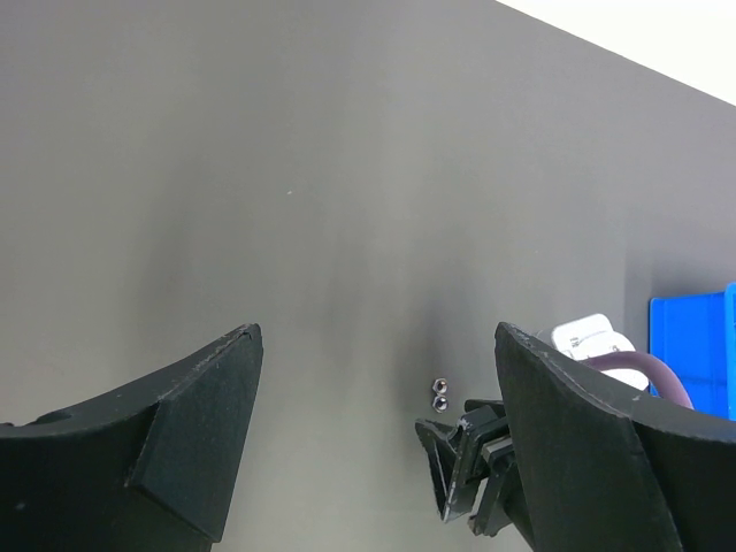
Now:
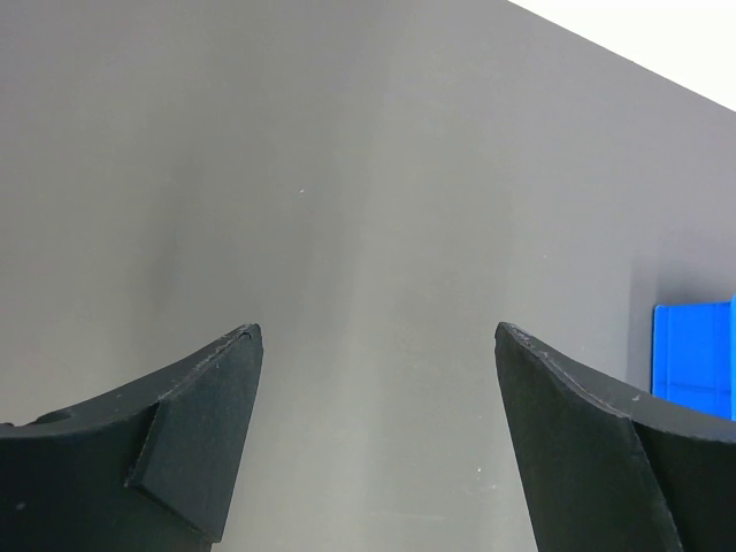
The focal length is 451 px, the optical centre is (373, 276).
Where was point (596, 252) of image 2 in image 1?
[588, 246]
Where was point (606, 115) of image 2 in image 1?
[595, 109]
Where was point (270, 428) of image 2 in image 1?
[262, 427]
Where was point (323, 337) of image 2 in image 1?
[313, 336]
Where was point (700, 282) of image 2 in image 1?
[697, 274]
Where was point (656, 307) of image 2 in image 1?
[651, 300]
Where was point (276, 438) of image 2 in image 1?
[268, 437]
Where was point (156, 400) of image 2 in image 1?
on the gripper
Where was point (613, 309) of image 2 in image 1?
[608, 303]
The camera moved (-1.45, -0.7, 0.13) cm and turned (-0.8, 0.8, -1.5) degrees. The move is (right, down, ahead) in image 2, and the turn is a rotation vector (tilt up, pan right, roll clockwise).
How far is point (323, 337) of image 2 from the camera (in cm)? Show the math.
In image 1: (313, 336)
Lens distortion: small
With the camera's turn undone = (313, 336) rotated by (0.8, -0.8, 1.5) degrees = (305, 328)
Shift in x = 305 - 323 = -18 px
Pixels from centre = 305 - 373 = -68 px
Depth = (focal length * move right - pixels from centre * move ahead) / shift = (451 * (-1.45) - (-68) * 0.13) / (-18) = (-653.95 - (-8.84)) / (-18) = -645.11 / (-18) = 35.8 cm
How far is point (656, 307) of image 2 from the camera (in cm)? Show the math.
In image 1: (651, 300)
Lens distortion: small
With the camera's turn undone = (651, 300) rotated by (0.8, -0.8, 1.5) degrees = (642, 301)
Shift in x = 642 - 656 = -14 px
Pixels from centre = 642 - 373 = 269 px
Depth = (focal length * move right - pixels from centre * move ahead) / shift = (451 * (-1.45) - 269 * 0.13) / (-14) = (-653.95 - 34.97) / (-14) = -688.92 / (-14) = 49.2 cm
